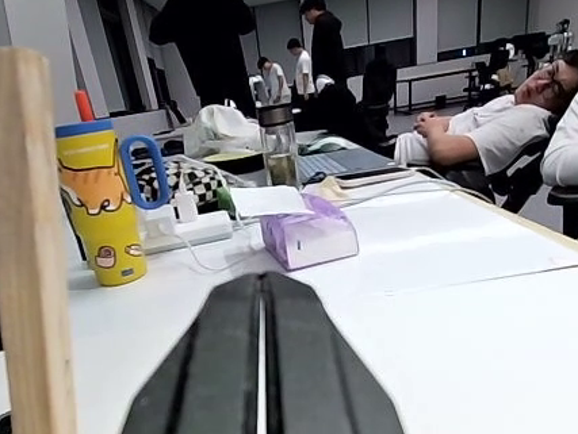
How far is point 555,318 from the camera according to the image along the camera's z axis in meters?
0.339

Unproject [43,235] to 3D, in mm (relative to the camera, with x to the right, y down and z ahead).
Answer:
(-98, 7, 157)

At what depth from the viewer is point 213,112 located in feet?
5.557

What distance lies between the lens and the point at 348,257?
52.3 cm

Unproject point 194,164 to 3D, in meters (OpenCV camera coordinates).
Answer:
(-0.181, -0.100, 0.785)

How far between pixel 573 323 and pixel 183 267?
0.440 meters

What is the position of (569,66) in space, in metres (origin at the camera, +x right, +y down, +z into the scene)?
(0.832, -0.440, 1.373)

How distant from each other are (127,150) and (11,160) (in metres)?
0.401

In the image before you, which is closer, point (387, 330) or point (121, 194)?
point (387, 330)

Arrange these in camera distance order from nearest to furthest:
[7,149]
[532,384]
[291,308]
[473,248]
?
[291,308]
[7,149]
[532,384]
[473,248]

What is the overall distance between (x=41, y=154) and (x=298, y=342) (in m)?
0.143

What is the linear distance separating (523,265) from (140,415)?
462mm

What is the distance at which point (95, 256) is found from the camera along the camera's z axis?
0.521 m

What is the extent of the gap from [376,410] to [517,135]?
151.1 cm

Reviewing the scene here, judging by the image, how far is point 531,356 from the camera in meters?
0.298

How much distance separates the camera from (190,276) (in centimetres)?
53.3

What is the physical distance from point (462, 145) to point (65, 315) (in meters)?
1.458

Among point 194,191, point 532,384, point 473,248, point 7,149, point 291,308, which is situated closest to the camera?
point 291,308

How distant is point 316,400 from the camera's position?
59 millimetres

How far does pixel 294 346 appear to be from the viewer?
67mm

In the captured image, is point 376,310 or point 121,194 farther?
point 121,194

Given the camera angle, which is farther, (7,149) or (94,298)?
(94,298)

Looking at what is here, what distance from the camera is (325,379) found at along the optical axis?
62 millimetres
